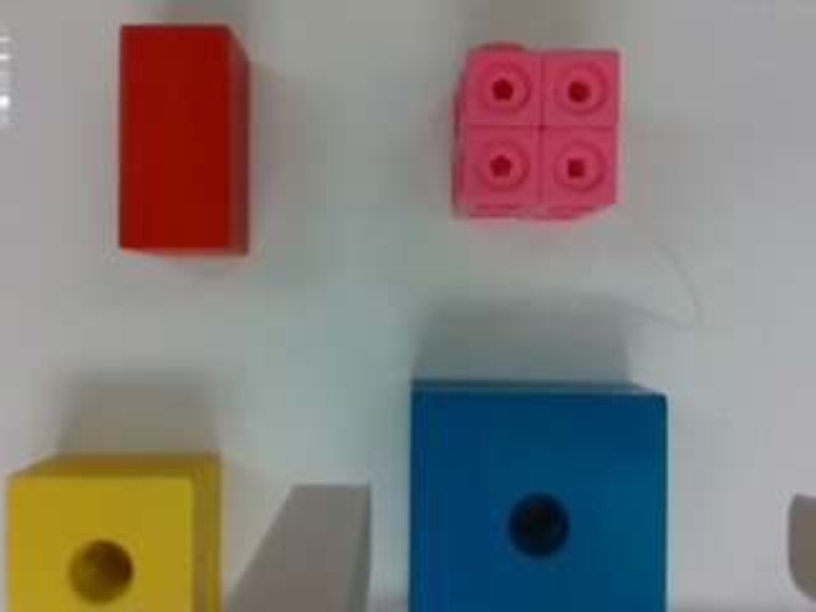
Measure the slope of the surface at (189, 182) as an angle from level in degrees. About 1 degree
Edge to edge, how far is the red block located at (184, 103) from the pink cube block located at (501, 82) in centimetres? About 6.0 centimeters
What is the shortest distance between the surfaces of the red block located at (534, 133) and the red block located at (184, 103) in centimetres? About 5.9 centimeters
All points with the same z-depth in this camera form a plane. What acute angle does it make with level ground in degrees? About 1 degree
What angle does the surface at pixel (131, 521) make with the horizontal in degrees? About 1 degree
